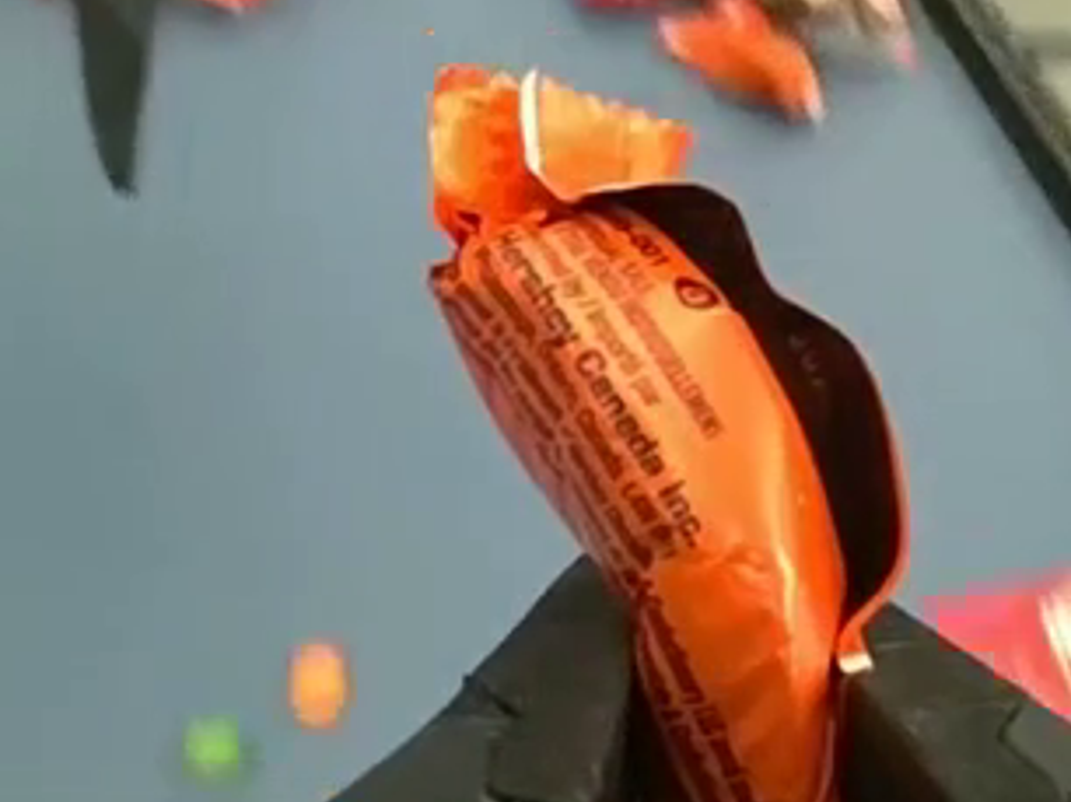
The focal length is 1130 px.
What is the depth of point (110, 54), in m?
0.245
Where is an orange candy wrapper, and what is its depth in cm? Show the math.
Pixel: (684, 404)
Edges: (591, 557), (889, 434)
Apparent span = √((889 - 591)² + (557 - 434)²) = 322 px
Actual span ≈ 2.7 cm
Distance = focal length · actual span / apparent span = 1130 · 2.7 / 322 = 9.5 cm
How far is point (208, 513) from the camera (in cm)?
33.5
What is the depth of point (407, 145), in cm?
45.0
